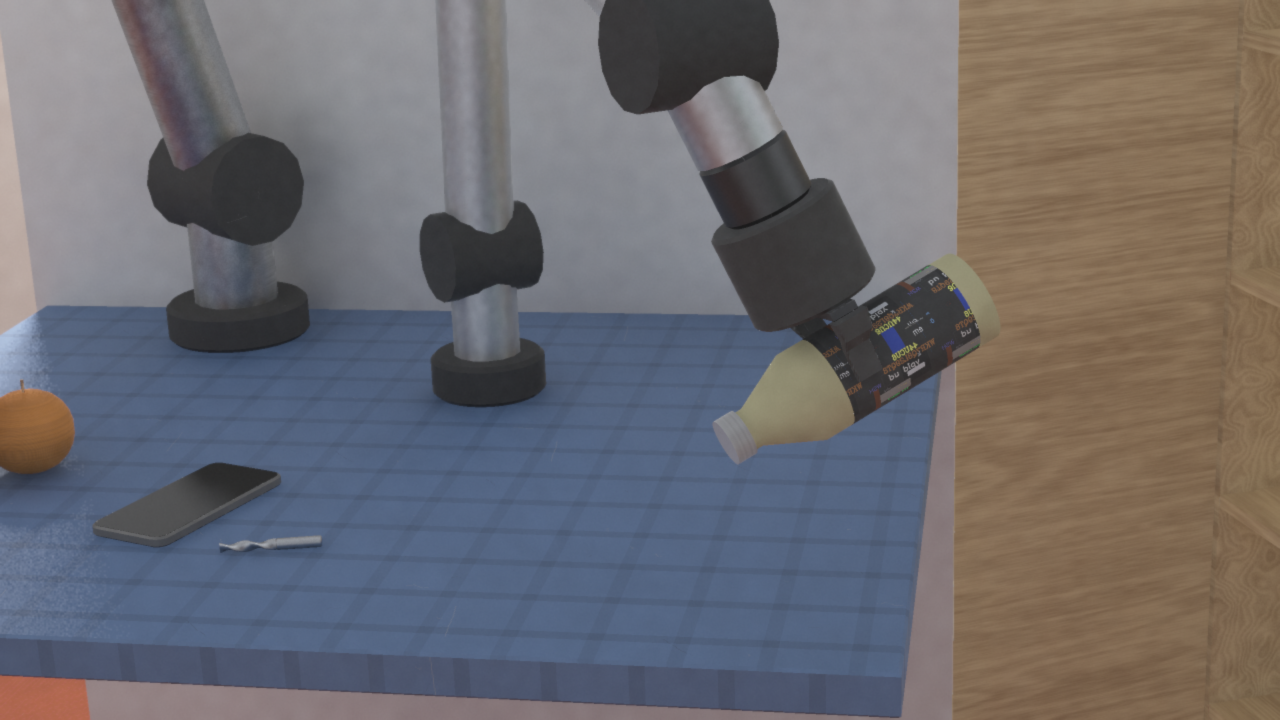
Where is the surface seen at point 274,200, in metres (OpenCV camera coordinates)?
(-0.334, -0.146, 1.897)

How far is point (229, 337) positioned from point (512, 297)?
316 mm

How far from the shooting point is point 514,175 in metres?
1.959

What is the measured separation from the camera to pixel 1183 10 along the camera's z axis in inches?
79.11

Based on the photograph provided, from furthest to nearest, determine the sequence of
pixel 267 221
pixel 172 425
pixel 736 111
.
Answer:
pixel 267 221 → pixel 172 425 → pixel 736 111

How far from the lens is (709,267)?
1.953 meters

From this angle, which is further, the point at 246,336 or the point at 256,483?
the point at 246,336

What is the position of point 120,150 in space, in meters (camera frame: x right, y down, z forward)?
(-0.506, -0.204, 2.020)

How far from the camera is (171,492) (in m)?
1.545

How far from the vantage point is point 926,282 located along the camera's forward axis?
4.147ft

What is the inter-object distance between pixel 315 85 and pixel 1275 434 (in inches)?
41.44

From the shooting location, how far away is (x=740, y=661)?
1.257m

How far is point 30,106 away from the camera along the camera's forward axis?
202.2 centimetres

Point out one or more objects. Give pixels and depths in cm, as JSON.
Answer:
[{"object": "bottle", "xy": [902, 343], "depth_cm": 124.8}]

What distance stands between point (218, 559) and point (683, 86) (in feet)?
1.644

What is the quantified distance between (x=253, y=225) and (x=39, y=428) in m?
0.363

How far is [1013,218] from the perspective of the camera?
2007mm
